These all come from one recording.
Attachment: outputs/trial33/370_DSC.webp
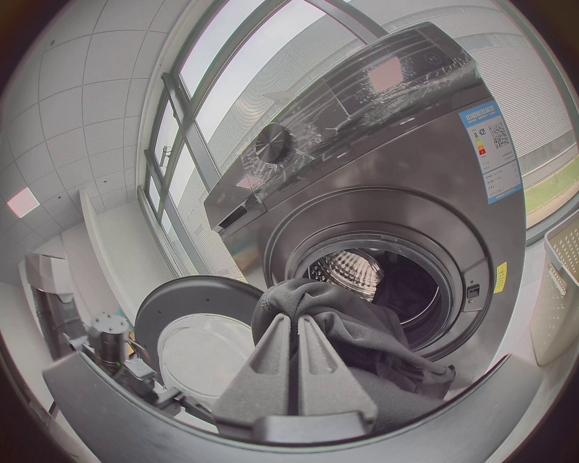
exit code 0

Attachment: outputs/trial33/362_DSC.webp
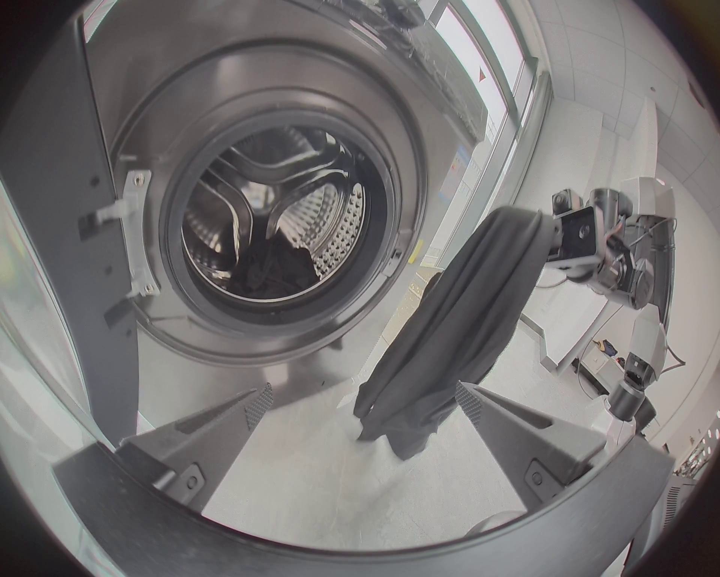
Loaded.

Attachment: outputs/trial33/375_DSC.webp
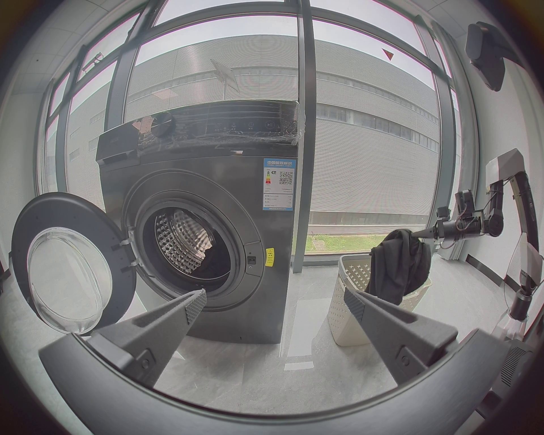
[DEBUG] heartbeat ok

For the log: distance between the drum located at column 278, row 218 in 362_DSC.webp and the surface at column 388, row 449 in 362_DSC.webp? Around 71.0 cm.
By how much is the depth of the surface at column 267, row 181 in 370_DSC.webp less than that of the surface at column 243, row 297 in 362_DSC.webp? 7.0 cm.
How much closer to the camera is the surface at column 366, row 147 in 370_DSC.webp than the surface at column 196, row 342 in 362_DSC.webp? 6.0 cm.
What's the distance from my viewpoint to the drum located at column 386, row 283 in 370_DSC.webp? Around 41.4 cm.
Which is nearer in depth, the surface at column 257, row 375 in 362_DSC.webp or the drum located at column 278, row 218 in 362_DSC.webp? The surface at column 257, row 375 in 362_DSC.webp.
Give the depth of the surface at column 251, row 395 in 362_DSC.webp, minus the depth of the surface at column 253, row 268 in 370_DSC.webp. -30.5 cm.
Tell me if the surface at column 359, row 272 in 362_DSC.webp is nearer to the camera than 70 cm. Yes.
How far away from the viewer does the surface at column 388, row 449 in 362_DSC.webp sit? Around 46.2 cm.
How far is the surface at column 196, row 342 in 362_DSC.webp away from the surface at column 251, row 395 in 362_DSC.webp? Around 22.6 cm.
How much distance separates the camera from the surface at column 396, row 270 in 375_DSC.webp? Around 33.0 cm.
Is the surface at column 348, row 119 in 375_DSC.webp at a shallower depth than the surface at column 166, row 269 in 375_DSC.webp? No.
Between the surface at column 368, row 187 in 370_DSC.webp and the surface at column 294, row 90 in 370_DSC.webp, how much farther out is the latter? Around 54.0 cm.
